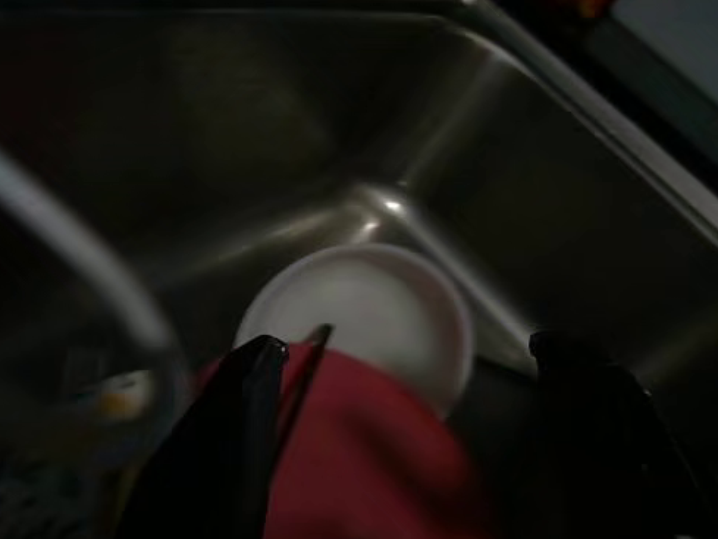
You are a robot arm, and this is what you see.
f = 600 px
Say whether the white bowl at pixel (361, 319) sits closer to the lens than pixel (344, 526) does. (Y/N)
N
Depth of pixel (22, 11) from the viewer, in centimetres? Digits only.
21.1
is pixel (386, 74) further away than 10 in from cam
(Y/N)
Y
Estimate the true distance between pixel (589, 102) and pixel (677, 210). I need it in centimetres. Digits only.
10.6
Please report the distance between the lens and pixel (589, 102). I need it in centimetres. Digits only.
46.0
